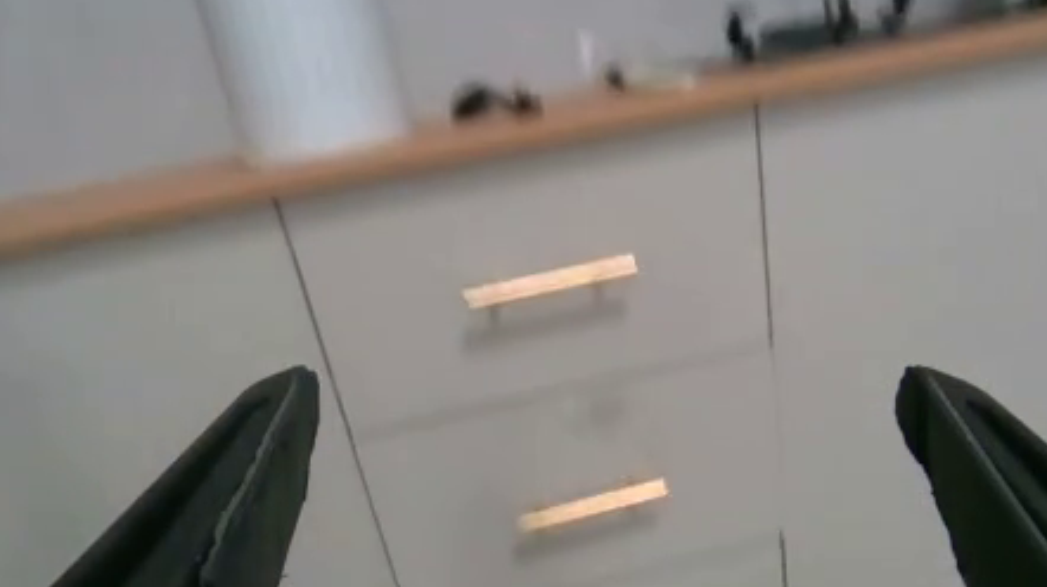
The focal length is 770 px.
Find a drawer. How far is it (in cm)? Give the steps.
Location: (645, 197)
Opposite edges: (318, 319), (760, 231)
Apparent size = sqrt((760 - 318)**2 + (319 - 231)**2) = 451 px
Physical size ~ 42.0 cm
Depth = focal length * physical size / apparent size = 770 * 42.0 / 451 = 71.7 cm
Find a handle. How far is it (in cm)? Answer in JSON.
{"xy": [609, 268], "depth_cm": 71.5}
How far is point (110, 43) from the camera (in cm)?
104.9
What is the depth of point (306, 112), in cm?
62.5
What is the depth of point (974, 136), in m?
0.74
